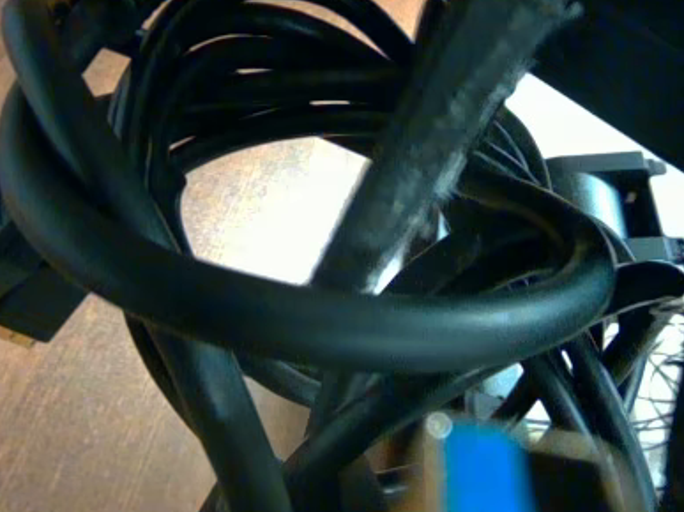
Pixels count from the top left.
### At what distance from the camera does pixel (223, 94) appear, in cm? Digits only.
11

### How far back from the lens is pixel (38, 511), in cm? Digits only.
27

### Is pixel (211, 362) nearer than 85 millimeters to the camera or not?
Yep.

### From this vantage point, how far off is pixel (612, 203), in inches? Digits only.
11

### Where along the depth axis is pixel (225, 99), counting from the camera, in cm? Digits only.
11

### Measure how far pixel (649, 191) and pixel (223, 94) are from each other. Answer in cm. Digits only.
23

